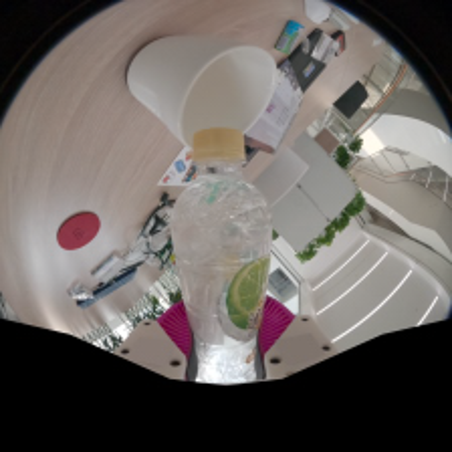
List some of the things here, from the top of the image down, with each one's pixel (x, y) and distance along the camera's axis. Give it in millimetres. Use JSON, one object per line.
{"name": "green plant", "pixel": [356, 144], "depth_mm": 2213}
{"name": "green plant", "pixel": [342, 156], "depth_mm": 2420}
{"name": "green plant", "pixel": [356, 204], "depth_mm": 2394}
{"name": "green plant", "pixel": [342, 222], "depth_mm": 2575}
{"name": "green plant", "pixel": [327, 237], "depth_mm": 2713}
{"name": "green plant", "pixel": [311, 249], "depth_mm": 2871}
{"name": "green plant", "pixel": [134, 319], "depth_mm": 2056}

